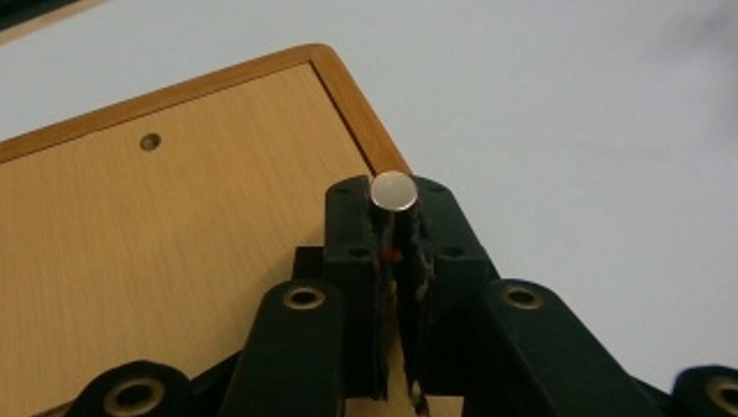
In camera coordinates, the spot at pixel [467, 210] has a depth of 10 inches.
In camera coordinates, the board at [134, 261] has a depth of 4 inches.
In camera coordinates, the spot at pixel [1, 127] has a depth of 10 inches.
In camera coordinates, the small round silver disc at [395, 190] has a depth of 3 inches.
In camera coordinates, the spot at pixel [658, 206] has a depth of 10 inches.
